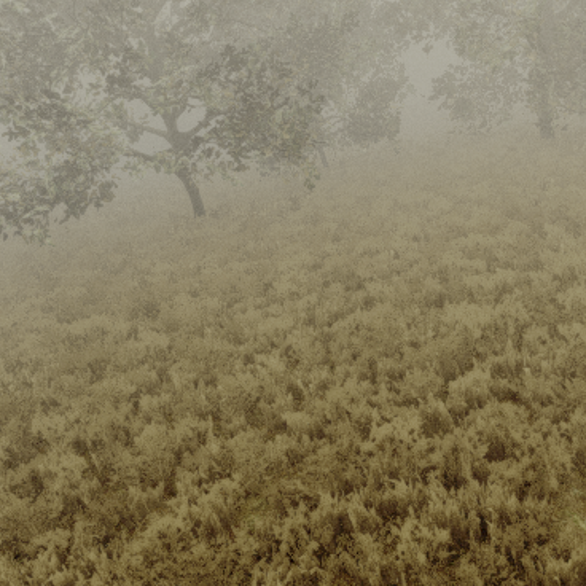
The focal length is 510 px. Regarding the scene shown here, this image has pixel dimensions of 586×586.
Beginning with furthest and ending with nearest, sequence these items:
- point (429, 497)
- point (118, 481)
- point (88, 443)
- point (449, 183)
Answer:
point (449, 183)
point (88, 443)
point (118, 481)
point (429, 497)

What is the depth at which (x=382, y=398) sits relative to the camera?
20.0 feet

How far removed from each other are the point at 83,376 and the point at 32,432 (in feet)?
3.79

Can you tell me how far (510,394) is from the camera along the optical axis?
6.11m

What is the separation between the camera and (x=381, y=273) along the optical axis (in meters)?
10.0

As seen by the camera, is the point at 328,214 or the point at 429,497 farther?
the point at 328,214

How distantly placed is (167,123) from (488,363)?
14.4 metres

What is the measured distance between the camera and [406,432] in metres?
5.01

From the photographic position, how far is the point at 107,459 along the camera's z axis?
21.4ft

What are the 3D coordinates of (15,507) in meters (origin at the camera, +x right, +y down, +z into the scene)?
(-2.67, 2.01, 5.52)

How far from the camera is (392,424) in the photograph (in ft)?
16.7

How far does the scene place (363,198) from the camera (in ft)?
52.8

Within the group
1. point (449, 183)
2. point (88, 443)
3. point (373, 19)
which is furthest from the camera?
point (373, 19)

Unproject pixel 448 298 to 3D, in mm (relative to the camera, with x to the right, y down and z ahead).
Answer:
(2729, 53, 8797)

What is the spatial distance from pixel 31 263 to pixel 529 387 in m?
17.1

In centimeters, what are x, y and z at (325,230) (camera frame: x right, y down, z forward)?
(87, -167, 1287)

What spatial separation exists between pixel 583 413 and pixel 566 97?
15185mm

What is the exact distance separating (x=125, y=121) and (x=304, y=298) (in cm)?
1276

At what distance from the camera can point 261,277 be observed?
1127cm

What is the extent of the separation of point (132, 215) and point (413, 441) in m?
20.4

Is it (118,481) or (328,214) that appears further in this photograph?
(328,214)

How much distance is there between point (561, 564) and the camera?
3.79 m

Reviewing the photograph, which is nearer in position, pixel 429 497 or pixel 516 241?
pixel 429 497
